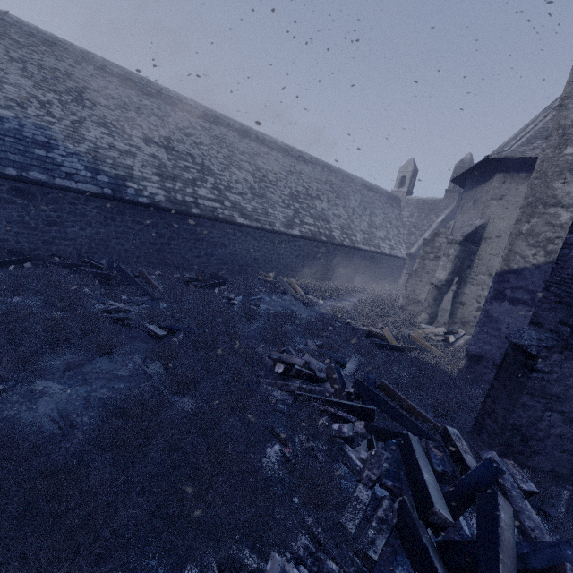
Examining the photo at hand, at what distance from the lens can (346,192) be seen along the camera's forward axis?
23328 mm

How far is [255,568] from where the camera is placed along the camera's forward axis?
2.51m

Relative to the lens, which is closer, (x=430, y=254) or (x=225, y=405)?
(x=225, y=405)

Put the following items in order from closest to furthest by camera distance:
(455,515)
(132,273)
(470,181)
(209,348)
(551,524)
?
1. (455,515)
2. (551,524)
3. (209,348)
4. (132,273)
5. (470,181)

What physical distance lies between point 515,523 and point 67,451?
5.15 m

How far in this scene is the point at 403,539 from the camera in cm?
300

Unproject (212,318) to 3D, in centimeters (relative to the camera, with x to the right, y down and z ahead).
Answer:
(-202, 87, 785)

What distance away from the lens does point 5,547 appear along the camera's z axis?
2133mm

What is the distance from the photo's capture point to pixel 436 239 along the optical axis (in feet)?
48.1

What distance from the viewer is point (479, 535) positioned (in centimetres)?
290

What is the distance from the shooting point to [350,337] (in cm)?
841

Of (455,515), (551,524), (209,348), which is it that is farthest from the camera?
(209,348)

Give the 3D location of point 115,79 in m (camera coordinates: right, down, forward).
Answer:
(-8.31, -10.04, 13.88)

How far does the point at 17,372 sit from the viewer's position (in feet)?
13.5

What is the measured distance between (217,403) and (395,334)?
713cm

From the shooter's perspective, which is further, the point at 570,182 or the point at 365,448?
the point at 570,182

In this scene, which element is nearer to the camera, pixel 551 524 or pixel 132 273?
pixel 551 524

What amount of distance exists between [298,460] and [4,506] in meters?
2.82

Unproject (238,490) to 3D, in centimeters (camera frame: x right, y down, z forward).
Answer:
(-49, 208, 293)

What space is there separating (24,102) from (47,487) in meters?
13.1

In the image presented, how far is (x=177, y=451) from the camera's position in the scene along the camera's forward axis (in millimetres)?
3479

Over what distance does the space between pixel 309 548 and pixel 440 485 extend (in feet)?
8.06

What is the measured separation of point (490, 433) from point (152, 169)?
13558 mm
